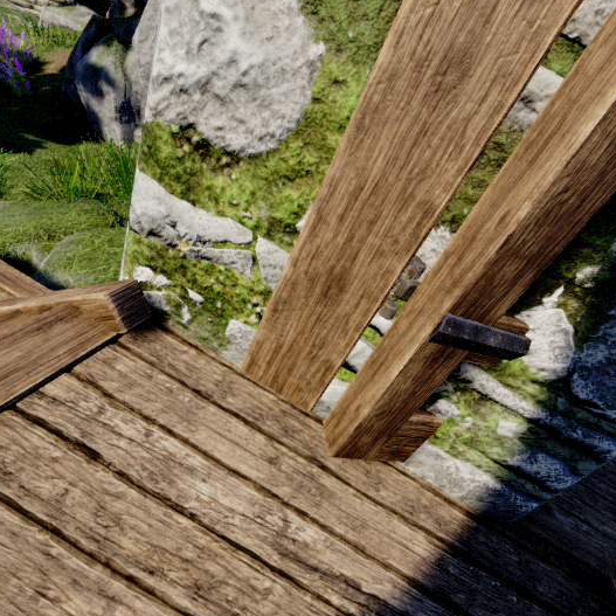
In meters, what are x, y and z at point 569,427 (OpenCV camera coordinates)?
(1.06, 0.48, 1.42)

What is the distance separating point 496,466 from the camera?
1.62 metres

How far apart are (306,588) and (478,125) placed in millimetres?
1599

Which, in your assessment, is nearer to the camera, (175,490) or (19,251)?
(175,490)

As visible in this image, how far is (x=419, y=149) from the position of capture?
3.96ft

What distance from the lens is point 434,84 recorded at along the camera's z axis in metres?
1.12

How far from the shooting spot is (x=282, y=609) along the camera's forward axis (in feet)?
3.79

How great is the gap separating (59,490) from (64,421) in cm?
26

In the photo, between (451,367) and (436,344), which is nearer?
(436,344)

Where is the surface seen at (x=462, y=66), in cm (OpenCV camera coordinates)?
(45, -69, 108)

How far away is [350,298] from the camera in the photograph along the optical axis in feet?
4.96

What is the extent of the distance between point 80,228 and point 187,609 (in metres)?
4.11

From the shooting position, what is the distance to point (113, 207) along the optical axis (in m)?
5.01

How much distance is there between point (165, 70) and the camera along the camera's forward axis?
1424 millimetres

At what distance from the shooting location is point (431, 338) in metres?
1.24

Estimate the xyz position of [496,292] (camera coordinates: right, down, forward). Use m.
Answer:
(0.61, -0.05, 1.17)

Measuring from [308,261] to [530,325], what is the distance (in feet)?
2.85

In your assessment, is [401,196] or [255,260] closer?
[401,196]

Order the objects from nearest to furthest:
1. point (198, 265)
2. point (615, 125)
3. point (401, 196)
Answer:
point (615, 125)
point (401, 196)
point (198, 265)

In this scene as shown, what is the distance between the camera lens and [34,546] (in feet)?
3.50

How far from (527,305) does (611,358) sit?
353mm

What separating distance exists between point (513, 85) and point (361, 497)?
1592 mm

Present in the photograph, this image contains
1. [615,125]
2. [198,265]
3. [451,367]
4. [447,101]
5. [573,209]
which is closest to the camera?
[615,125]
